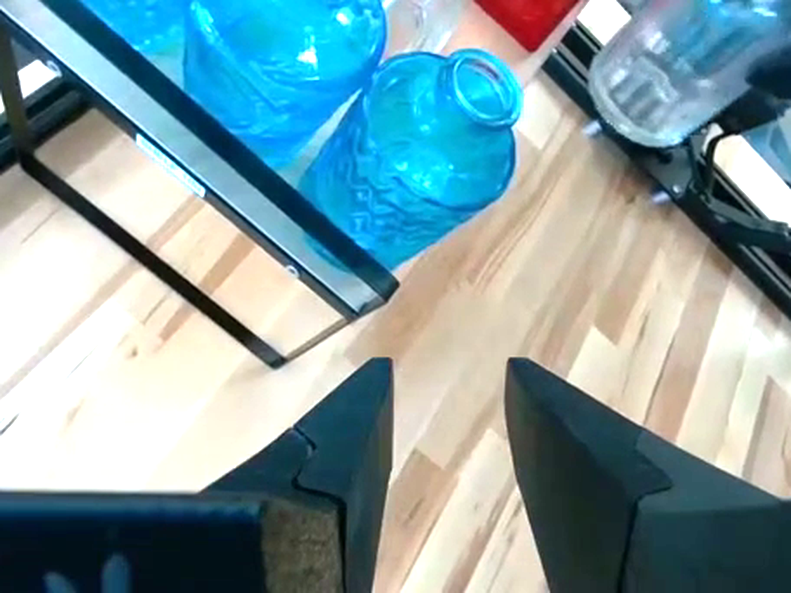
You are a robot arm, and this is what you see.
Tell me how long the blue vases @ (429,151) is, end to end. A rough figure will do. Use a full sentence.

In real life, the blue vases @ (429,151) is about 9 centimetres long.

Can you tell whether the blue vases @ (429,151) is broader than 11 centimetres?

no

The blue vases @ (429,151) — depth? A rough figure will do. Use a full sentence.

Looking through the camera, the blue vases @ (429,151) is about 19 centimetres away.

